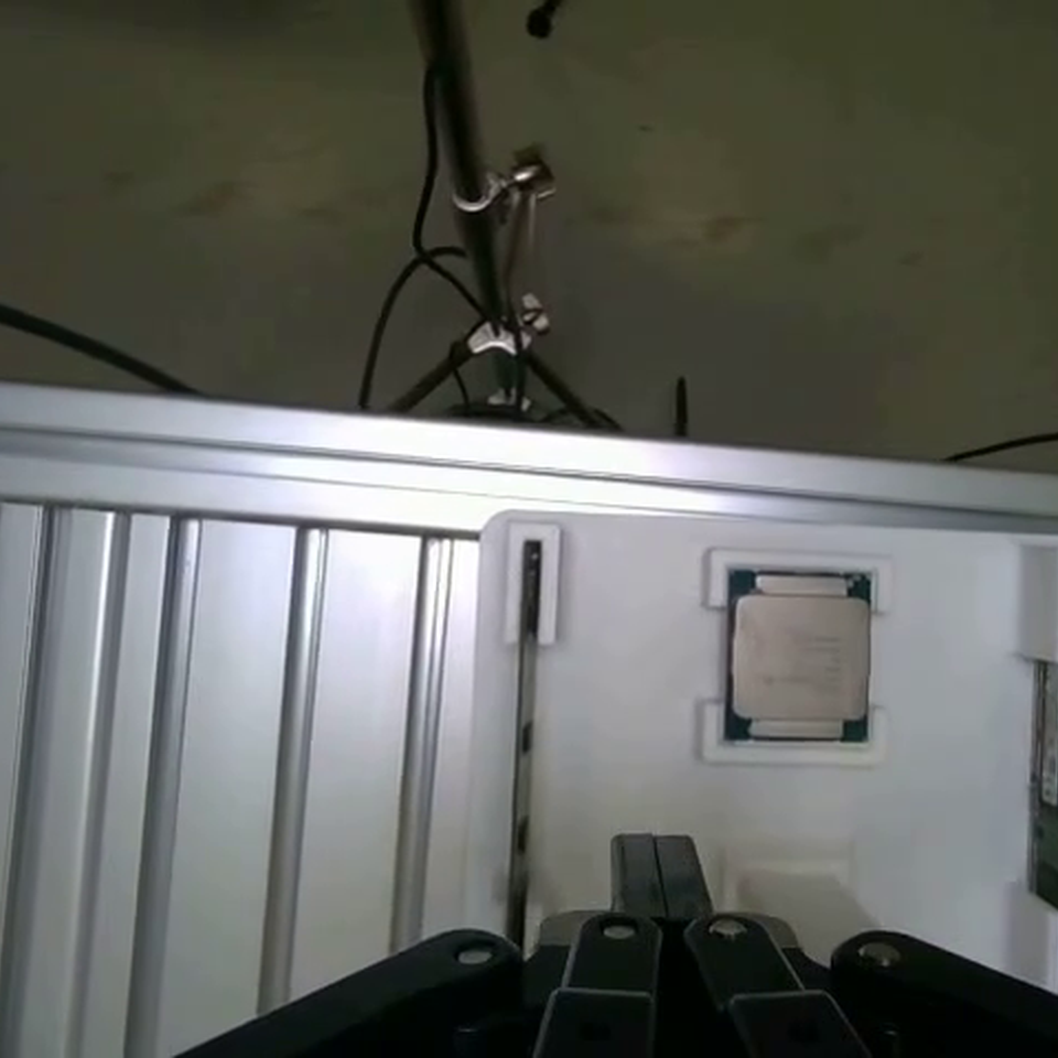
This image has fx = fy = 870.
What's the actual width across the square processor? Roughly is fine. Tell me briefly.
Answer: A gripper closing on the square processor needs an opening of about 4 centimetres.
